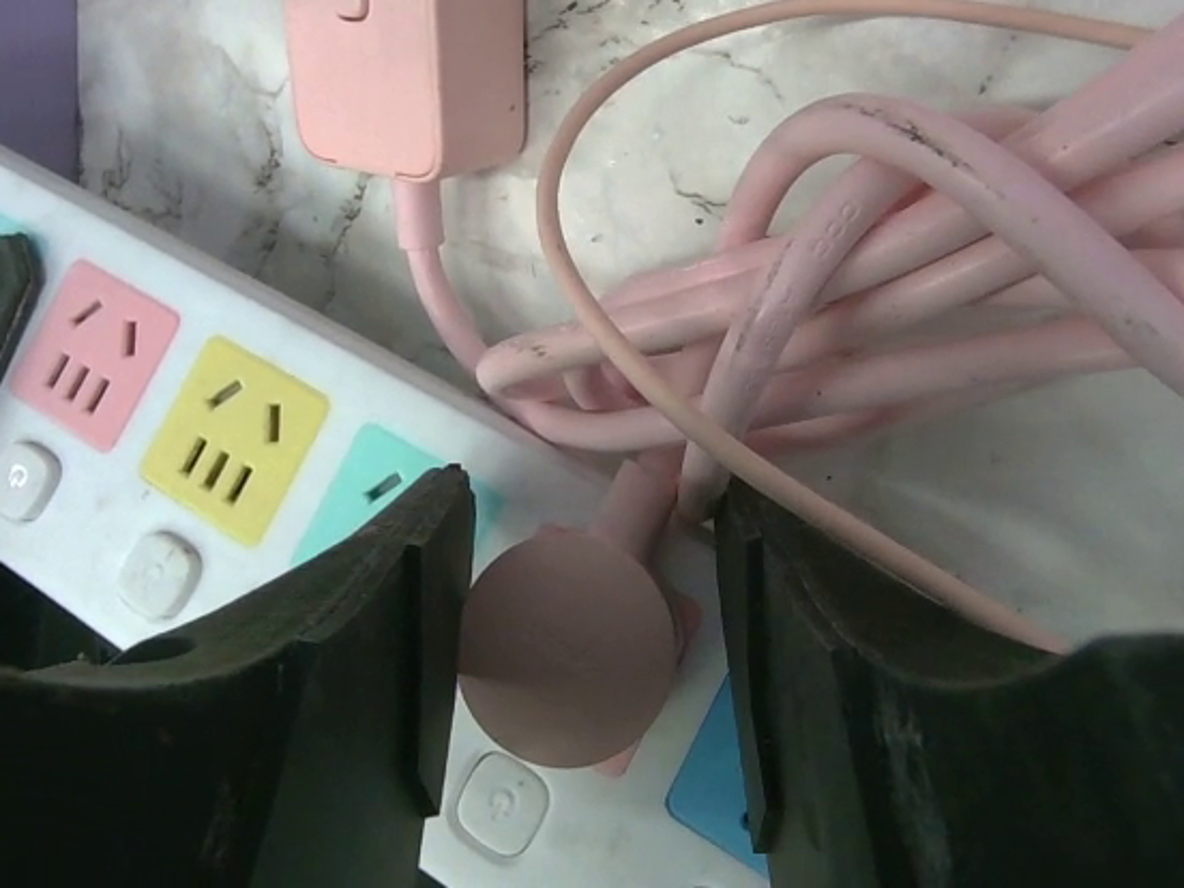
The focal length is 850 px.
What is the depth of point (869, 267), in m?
0.111
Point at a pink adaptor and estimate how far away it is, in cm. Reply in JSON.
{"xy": [404, 20], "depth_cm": 15.0}
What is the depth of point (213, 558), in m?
0.166
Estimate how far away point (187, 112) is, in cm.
24.3
